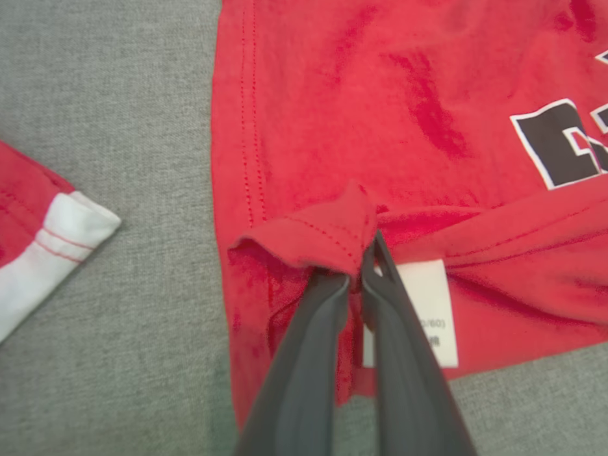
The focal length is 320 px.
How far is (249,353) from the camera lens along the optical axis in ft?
0.333

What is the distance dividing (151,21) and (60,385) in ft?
0.478

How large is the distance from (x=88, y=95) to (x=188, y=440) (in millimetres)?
129

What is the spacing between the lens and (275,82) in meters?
0.138

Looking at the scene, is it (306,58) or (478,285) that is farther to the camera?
(306,58)

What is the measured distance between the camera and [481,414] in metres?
0.102

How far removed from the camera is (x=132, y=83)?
0.133 m

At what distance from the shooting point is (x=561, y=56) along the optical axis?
149 mm

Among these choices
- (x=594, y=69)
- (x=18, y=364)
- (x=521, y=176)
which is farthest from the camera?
(x=594, y=69)

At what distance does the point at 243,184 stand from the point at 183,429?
79 mm

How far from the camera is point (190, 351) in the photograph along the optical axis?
10.4 cm

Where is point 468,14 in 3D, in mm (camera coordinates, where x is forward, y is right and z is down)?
(147, 83, -109)

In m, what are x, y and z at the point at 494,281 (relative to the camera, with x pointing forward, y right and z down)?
(0.110, 0.071, 0.020)

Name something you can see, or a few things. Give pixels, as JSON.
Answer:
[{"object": "white care label", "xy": [430, 288]}]

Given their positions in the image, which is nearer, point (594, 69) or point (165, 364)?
point (165, 364)

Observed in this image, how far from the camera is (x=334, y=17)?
14.9cm

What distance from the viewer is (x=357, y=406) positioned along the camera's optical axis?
0.101m

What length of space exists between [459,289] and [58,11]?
0.684ft
